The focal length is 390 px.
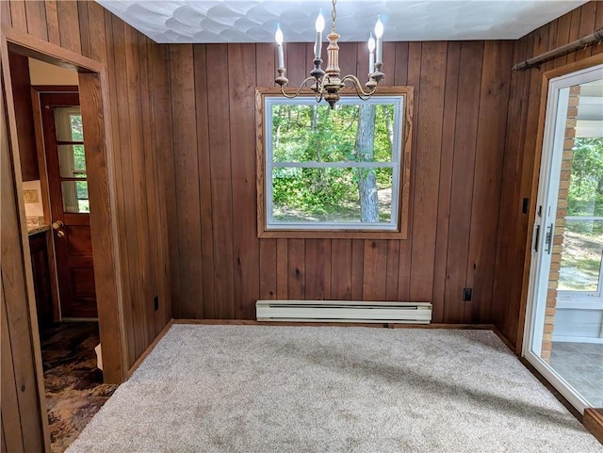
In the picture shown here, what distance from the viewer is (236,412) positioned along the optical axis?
241cm

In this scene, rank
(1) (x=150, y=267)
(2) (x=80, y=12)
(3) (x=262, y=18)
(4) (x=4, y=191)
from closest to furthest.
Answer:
(4) (x=4, y=191)
(2) (x=80, y=12)
(3) (x=262, y=18)
(1) (x=150, y=267)

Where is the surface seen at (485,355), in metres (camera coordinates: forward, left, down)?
(3.12, -1.48, 1.04)

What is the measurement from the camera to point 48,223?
11.9 feet

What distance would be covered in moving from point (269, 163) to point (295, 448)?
230 centimetres

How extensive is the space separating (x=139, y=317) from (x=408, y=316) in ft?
7.58

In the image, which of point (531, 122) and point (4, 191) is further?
point (531, 122)

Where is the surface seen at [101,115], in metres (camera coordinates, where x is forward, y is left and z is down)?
(2.44, 1.26, -0.70)

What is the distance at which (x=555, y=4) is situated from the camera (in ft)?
7.80

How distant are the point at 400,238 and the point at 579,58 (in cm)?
181

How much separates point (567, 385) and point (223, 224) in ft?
9.42

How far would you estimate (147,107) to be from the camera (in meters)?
3.08

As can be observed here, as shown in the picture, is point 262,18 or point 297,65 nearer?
point 262,18

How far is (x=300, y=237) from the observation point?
3.58 metres

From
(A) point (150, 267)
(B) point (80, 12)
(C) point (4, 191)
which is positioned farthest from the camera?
(A) point (150, 267)

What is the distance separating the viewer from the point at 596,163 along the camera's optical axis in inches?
120

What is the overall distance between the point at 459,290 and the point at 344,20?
8.22ft

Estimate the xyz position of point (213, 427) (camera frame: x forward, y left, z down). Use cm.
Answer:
(228, 52, 118)

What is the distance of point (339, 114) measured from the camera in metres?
3.49

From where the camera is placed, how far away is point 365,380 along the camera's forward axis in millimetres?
2752

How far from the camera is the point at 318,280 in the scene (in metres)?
3.65

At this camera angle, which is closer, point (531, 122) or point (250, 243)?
point (531, 122)

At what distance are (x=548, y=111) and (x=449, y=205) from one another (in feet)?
3.47
